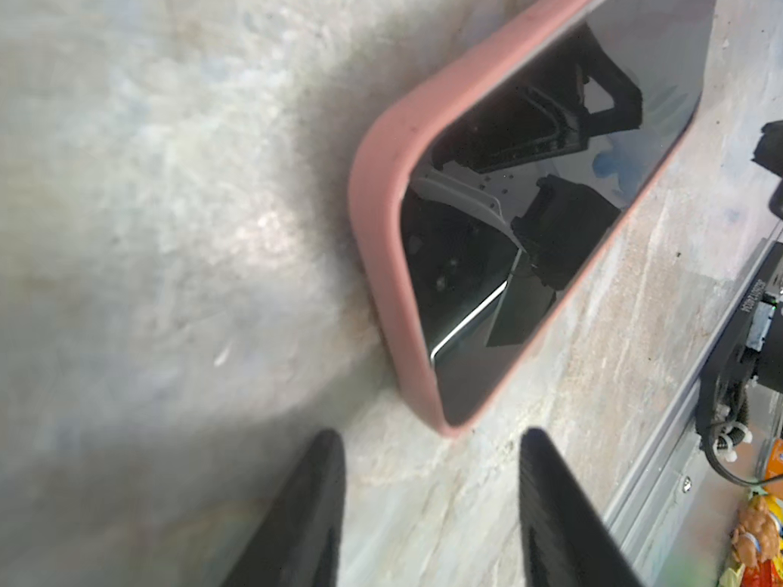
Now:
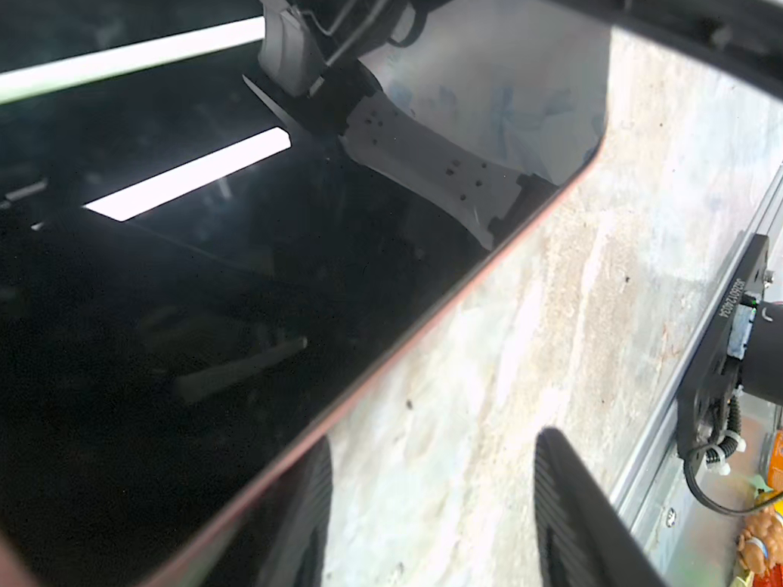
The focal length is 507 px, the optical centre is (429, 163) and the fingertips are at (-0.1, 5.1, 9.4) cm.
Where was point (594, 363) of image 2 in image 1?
[647, 322]
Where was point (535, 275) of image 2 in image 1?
[621, 232]
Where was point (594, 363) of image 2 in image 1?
[647, 321]
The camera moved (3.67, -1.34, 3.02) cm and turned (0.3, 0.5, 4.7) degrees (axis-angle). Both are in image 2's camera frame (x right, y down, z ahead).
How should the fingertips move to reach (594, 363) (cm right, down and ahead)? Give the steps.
In image 1: (647, 322)
Lens distortion: small
Without the rotation = (647, 322) rotated by (-0.3, -0.5, -4.7) degrees = (654, 306)
Shift in x = 654 − 594 = 60 px
Pixels from centre = 654 − 429 = 225 px
Depth = (focal length × move right − pixels from centre × move ahead) / shift = (507 × 3.67 − 225 × 3.02) / 60 = (1860.69 − 679.5) / 60 = 1181.19 / 60 = 19.7 cm
Right of the camera ≈ 6.4 cm
Down from the camera ≈ 7.3 cm
Offset = (right, down, depth) − fingertips = (6.4, 7.3, 19.7) − (-0.1, 5.1, 9.4) = (6.5, 2.2, 10.3) cm
Between the fingers? no
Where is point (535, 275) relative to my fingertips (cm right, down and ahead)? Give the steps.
In image 1: (621, 232)
Lens distortion: small
Without the rotation = (621, 232) rotated by (-0.3, -0.5, -4.7) degrees = (621, 219)
Shift in x = 621 − 535 = 86 px
Pixels from centre = 621 − 429 = 192 px
Depth = (focal length × move right − pixels from centre × move ahead) / shift = (507 × 3.67 − 192 × 3.02) / 86 = (1860.69 − 579.84) / 86 = 1280.85 / 86 = 14.9 cm
Right of the camera ≈ 3.1 cm
Down from the camera ≈ 3.1 cm
Offset = (right, down, depth) − fingertips = (3.1, 3.1, 14.9) − (-0.1, 5.1, 9.4) = (3.2, -2.0, 5.5) cm
Between the fingers? no
